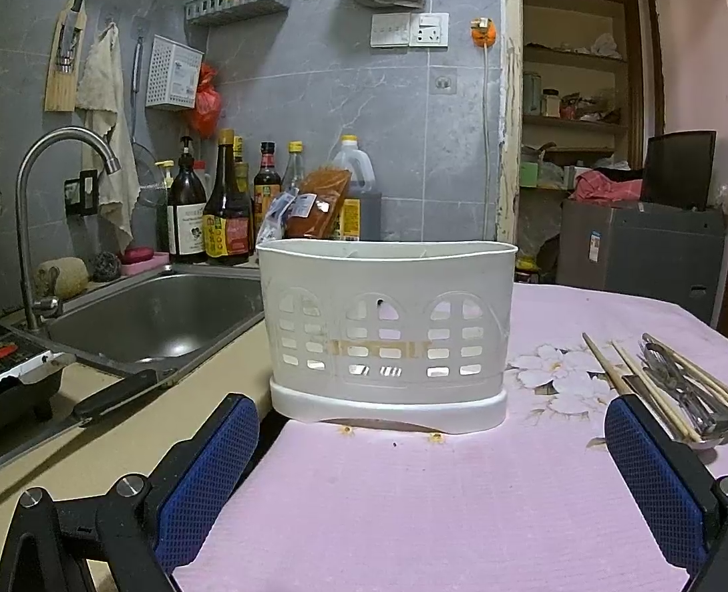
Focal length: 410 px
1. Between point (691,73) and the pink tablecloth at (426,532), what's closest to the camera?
the pink tablecloth at (426,532)
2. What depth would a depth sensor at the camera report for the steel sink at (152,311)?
about 70.2 centimeters
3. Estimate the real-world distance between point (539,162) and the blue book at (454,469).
not found
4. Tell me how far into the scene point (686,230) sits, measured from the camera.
about 103.0 centimeters
